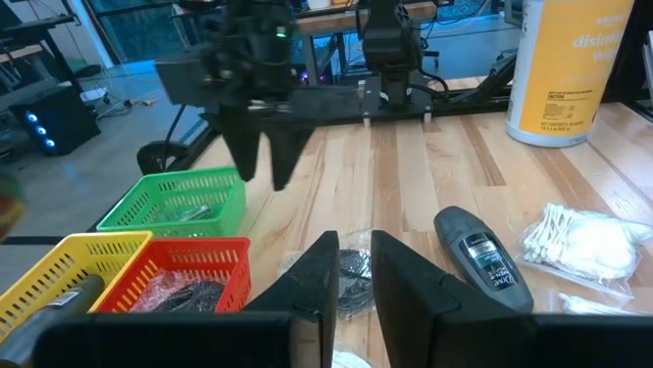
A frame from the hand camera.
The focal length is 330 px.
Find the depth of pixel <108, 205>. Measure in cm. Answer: 219.0 cm.
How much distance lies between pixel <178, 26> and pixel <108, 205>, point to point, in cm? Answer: 333.4 cm.
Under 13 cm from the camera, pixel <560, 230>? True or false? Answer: False.
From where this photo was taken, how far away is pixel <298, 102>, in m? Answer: 0.238 m.
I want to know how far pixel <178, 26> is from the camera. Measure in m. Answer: 4.496 m.
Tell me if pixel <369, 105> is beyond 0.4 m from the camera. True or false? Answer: True.
